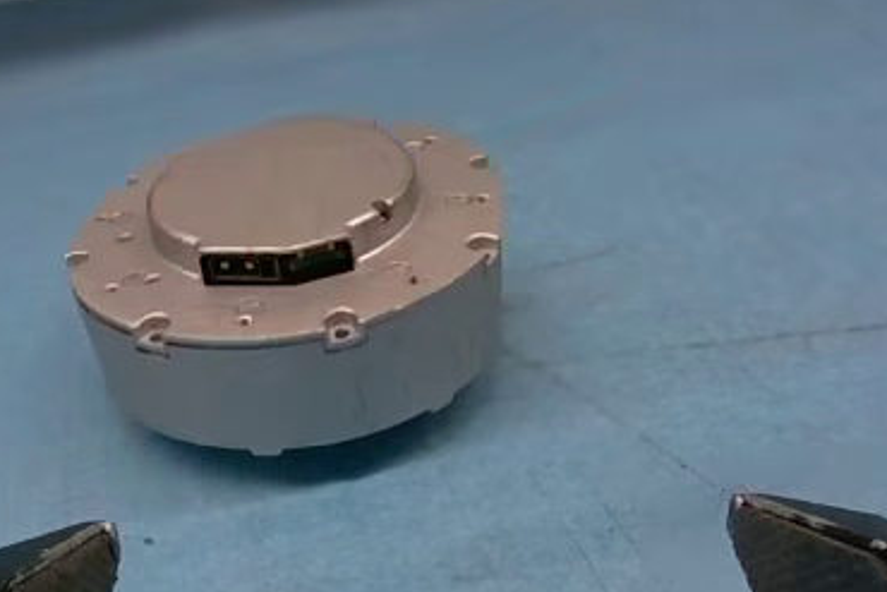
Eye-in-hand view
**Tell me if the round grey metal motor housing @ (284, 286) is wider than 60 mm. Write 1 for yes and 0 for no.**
1

